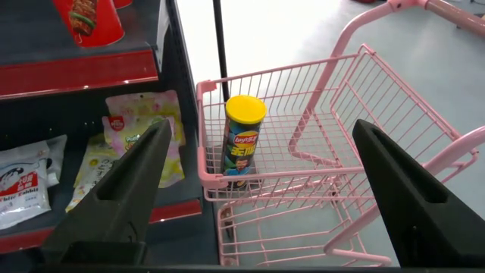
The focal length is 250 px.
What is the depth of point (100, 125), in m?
0.78
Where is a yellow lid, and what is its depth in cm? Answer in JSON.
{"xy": [245, 106], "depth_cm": 41.1}
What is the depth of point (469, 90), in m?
1.82
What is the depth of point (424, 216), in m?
0.07
